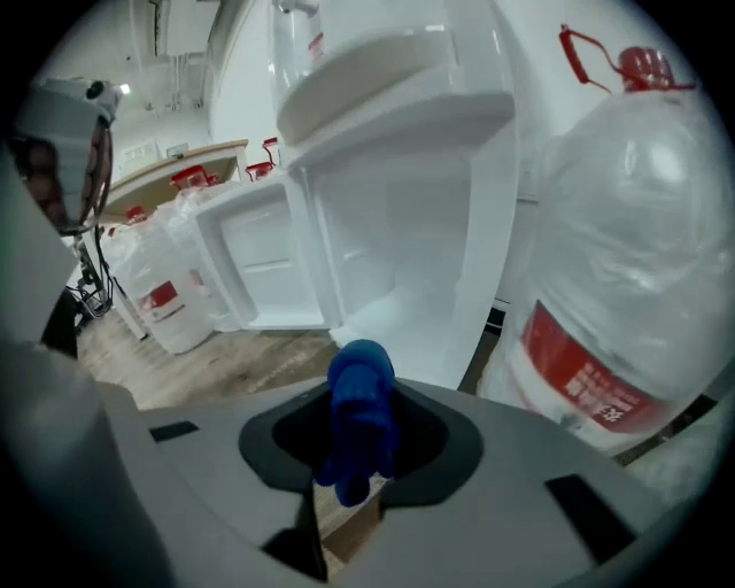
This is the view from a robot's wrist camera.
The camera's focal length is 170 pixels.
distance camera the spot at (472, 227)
0.137 meters from the camera.
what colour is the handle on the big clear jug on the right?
the handle is red.
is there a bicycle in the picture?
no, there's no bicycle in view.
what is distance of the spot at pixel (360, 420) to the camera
Roughly 0.071 meters from the viewpoint.
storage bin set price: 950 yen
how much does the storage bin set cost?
950 yen
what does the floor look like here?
it's a greyish-brown floor with a wood look.
